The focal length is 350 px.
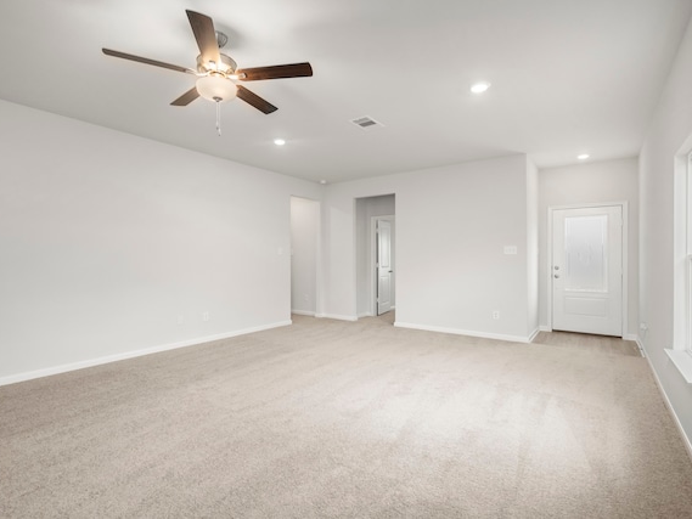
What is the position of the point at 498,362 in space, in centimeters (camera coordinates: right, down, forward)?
(176, 120, 417)

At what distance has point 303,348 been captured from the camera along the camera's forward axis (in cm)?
475

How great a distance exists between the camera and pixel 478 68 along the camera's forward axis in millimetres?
2837

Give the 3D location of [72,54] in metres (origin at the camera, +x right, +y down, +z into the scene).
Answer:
(-2.04, -1.53, 2.54)

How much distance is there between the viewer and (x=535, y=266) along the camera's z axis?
5.86 m

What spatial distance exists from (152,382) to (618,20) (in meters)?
4.66

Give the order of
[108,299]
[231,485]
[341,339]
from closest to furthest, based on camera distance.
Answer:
[231,485] → [108,299] → [341,339]

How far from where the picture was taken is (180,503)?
173 centimetres

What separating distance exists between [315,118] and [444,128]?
1.51m

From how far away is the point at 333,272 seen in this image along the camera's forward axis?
719 centimetres

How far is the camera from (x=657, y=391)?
10.9 feet

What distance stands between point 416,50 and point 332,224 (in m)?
4.76

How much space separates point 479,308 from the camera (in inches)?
219

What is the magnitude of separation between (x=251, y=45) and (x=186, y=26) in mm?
425

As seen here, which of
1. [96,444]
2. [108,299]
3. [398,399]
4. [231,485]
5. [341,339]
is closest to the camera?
[231,485]

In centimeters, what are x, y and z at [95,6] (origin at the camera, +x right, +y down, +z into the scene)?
(-151, -153, 206)

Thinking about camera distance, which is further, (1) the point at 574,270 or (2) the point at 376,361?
(1) the point at 574,270

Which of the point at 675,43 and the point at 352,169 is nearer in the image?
the point at 675,43

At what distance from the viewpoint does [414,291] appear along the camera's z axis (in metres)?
6.16

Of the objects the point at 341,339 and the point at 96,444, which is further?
the point at 341,339

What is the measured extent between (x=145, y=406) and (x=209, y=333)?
2.31 m

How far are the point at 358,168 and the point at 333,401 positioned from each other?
4039 millimetres

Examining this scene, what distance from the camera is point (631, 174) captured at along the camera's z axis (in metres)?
5.54
